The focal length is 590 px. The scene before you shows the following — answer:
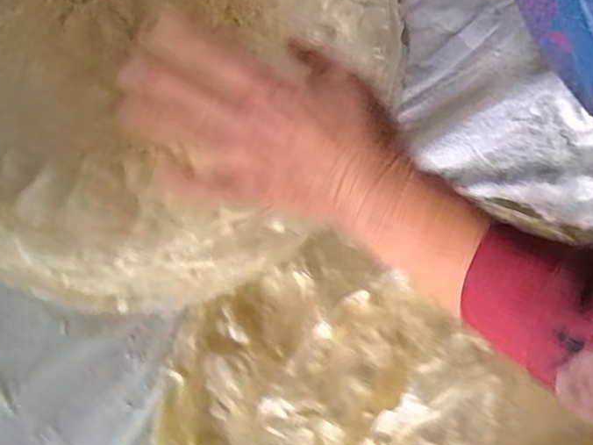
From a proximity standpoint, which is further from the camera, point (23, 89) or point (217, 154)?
point (23, 89)

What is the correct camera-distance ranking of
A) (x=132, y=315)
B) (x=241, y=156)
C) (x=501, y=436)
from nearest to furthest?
(x=241, y=156) < (x=501, y=436) < (x=132, y=315)

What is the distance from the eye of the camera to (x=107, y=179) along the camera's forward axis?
16.92 inches

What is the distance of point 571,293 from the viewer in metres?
0.252

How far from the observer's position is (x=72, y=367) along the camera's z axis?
1.483ft

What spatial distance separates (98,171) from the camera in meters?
0.431

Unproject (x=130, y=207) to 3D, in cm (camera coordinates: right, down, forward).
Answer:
(-10.9, -1.0, 41.9)

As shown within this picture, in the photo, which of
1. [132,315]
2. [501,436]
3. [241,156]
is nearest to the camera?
[241,156]

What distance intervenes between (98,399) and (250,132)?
9.23 inches

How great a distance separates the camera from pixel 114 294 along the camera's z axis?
1.450 feet

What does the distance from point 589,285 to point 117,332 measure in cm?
33.2

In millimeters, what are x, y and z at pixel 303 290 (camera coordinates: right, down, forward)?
(7, 51, 450)

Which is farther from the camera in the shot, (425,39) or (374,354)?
(425,39)

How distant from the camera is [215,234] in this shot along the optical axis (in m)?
0.402

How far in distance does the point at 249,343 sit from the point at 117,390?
0.324 ft

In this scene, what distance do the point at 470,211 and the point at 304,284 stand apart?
0.619ft

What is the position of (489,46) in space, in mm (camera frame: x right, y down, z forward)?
(163, -146, 477)

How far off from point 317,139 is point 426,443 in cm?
22.5

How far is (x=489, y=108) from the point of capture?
45.7cm

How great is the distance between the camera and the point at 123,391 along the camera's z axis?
44.3 cm

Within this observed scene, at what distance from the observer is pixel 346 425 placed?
41.1cm

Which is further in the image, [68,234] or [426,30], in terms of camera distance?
[426,30]

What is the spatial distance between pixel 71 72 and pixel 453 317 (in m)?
0.336
